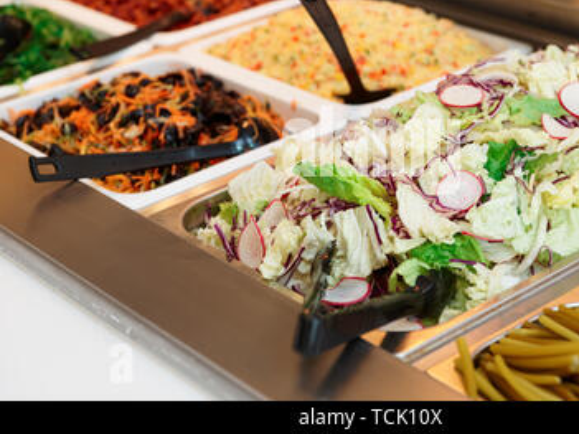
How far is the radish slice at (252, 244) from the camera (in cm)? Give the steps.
Edge pixels: (256, 222), (246, 266)
Actual span: about 3.1 cm
Span in pixels = sqrt((256 - 246)^2 + (266 - 222)^2) = 45 px
Focal length: about 1170 px
Depth = focal length * actual span / span in pixels = 1170 * 3.1 / 45 = 80.6 cm
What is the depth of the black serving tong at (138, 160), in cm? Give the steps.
Edge pixels: (29, 169), (277, 134)
Actual span: about 18.8 cm
Span in pixels = sqrt((277 - 29)^2 + (169 - 134)^2) = 250 px
Depth = focal length * actual span / span in pixels = 1170 * 18.8 / 250 = 88.0 cm
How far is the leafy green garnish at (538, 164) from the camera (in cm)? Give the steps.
Edge pixels: (523, 170), (557, 154)
Actual span: about 2.6 cm
Span in pixels = sqrt((557 - 523)^2 + (170 - 154)^2) = 38 px
Depth = focal length * actual span / span in pixels = 1170 * 2.6 / 38 = 80.1 cm
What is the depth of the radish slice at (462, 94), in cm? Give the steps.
Edge pixels: (438, 96), (485, 96)
Actual span: about 3.6 cm
Span in pixels = 485 - 438 = 47 px
Depth = focal length * actual span / span in pixels = 1170 * 3.6 / 47 = 89.6 cm
